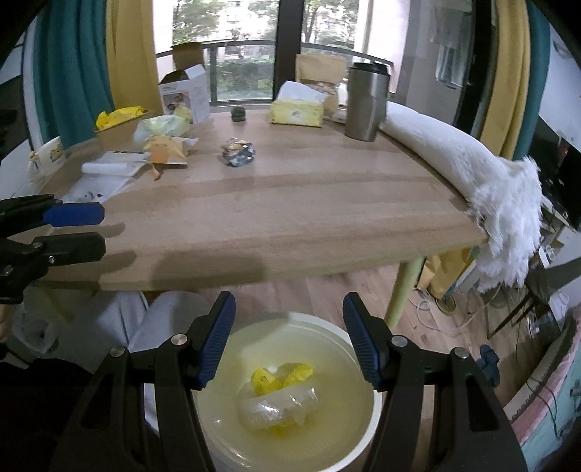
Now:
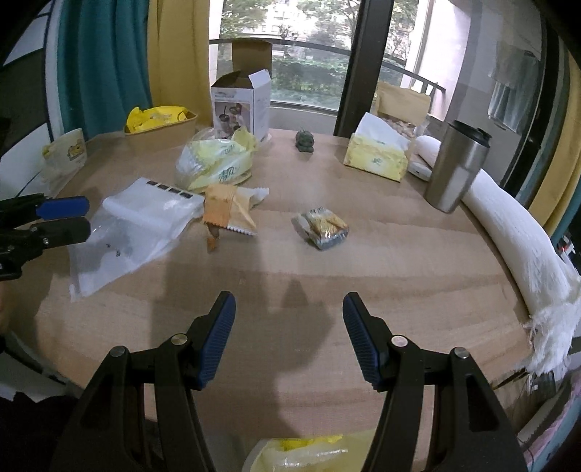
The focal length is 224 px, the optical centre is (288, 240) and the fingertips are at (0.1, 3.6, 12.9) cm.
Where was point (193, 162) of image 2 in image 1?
[144, 131]
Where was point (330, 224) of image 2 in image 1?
[238, 144]
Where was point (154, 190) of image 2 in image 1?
[117, 154]
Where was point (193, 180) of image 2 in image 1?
[146, 144]
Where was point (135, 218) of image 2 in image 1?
[102, 168]
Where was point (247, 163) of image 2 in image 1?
[184, 127]
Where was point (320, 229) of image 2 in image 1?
[230, 148]
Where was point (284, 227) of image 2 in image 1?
[211, 160]
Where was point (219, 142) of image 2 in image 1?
[164, 117]
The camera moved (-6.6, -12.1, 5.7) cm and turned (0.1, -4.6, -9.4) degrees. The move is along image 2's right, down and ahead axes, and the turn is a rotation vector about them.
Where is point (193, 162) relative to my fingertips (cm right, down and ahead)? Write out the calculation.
Same point in image 1: (144, 131)
Lens distortion: too large to triangulate
Estimated depth ≈ 25.0 cm
Right of the camera ≈ -12.0 cm
Down from the camera ≈ -9.8 cm
Offset = (right, down, depth) - fingertips = (-12.0, -9.8, 25.0) - (0.1, 3.6, 12.9) = (-12.1, -13.4, 12.1) cm
Would the fingertips close on that exact spot? no
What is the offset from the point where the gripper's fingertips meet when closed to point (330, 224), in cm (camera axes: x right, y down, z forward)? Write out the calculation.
Same point in image 1: (238, 144)
Lens distortion: too large to triangulate
Estimated depth ≈ 22.3 cm
Right of the camera = (x - centre x) × depth / focal length = (330 - 288) × 22.3 / 224 = 4.2 cm
Down from the camera = (y - centre y) × depth / focal length = (224 - 240) × 22.3 / 224 = -1.6 cm
Offset = (right, down, depth) - fingertips = (4.2, -1.6, 22.3) - (0.1, 3.6, 12.9) = (4.1, -5.2, 9.4) cm
Would the fingertips close on that exact spot? no
